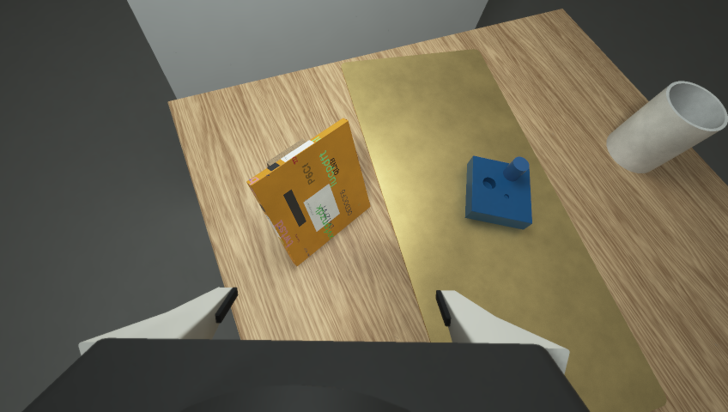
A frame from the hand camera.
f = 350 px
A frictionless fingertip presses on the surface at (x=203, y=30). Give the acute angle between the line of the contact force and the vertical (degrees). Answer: 90
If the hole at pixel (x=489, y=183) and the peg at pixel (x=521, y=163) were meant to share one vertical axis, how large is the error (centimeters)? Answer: 3.8
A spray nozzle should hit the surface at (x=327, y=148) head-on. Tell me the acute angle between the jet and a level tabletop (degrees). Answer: 26
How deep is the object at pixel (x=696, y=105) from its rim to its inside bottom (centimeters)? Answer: 10.8
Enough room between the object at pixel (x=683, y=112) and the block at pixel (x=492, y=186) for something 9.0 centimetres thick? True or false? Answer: true
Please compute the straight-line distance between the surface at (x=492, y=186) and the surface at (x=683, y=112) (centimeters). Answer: 31.8
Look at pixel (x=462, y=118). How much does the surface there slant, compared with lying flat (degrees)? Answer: 0
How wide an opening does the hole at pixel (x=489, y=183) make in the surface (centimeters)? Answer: 1.8
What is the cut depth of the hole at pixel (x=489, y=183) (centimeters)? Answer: 1.1
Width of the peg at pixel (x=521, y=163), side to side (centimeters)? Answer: 2.2
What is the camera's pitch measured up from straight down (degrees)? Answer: 26
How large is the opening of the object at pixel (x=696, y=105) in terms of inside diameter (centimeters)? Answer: 7.8
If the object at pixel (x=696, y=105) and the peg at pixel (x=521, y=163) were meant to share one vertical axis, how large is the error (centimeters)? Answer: 24.7
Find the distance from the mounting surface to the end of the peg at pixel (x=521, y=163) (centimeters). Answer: 2.8
